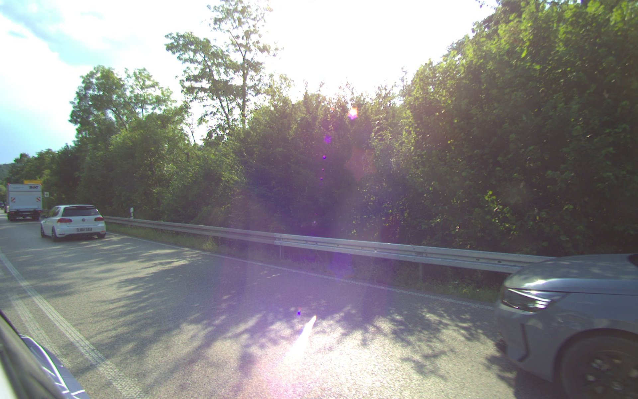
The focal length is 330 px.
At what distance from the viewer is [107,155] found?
2243 centimetres

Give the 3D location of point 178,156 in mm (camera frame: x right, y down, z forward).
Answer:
(-9970, -2985, 24320)

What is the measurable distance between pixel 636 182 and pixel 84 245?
15.0 m

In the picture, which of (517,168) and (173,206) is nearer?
(517,168)

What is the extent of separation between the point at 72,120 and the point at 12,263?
28.3 m

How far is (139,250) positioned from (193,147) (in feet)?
50.1

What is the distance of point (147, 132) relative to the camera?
19429mm

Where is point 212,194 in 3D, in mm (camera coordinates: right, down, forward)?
(-4656, -182, 15230)

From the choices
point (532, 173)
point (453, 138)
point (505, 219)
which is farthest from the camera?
point (453, 138)

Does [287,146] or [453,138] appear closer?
[453,138]

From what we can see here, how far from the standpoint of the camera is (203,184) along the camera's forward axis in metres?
14.7

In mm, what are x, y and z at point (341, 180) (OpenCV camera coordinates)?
(824, -538, 10075)

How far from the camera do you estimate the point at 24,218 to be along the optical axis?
27.0m

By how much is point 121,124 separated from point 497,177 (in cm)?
3308

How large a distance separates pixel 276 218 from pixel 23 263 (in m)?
6.53

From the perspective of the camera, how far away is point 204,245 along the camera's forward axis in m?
11.3

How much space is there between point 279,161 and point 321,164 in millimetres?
1377

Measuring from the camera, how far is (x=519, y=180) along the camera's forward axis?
5820 mm

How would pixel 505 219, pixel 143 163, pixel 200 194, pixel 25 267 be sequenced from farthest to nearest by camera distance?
pixel 143 163 > pixel 200 194 > pixel 25 267 > pixel 505 219

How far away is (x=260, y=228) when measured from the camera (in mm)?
11166

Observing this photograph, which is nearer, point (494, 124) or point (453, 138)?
point (494, 124)

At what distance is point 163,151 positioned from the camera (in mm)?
19892

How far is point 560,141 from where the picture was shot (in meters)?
5.46
